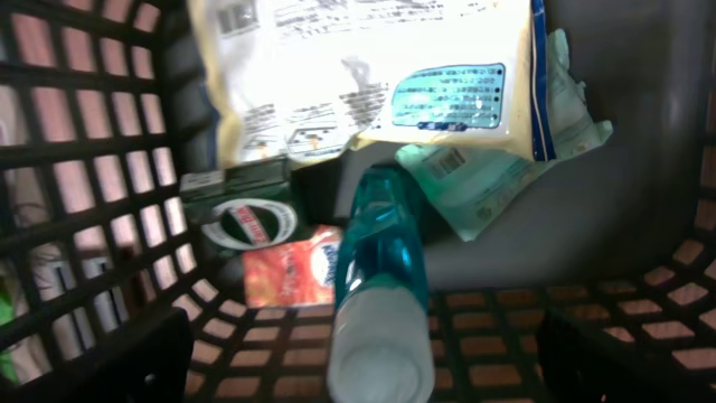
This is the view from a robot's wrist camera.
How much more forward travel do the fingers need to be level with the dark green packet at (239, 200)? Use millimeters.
114
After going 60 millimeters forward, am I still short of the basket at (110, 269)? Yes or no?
Yes
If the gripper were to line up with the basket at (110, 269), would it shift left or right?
left
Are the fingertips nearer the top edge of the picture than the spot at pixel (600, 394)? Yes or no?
Yes
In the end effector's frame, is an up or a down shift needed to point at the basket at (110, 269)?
down
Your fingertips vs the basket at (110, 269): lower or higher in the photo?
Lower
